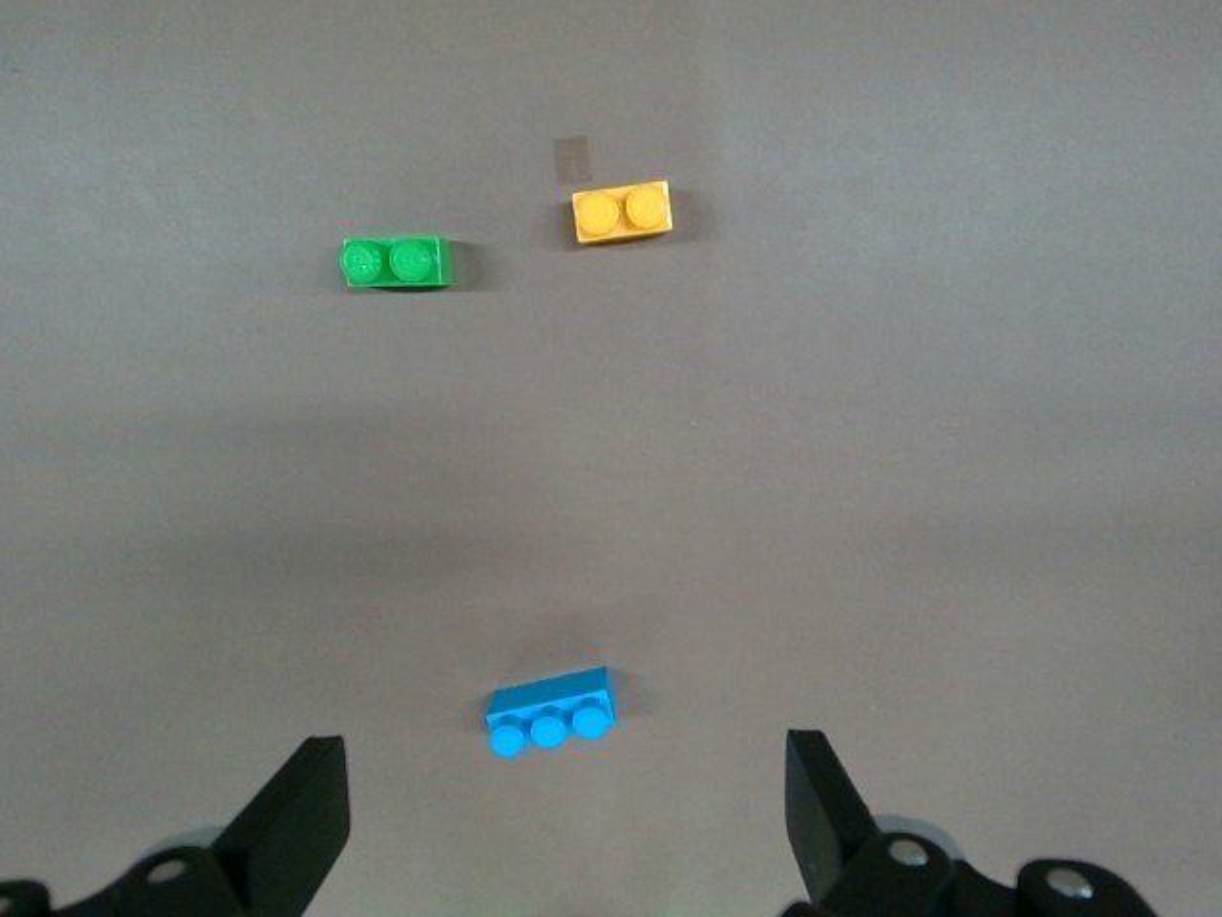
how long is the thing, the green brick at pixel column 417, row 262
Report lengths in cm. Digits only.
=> 6.9
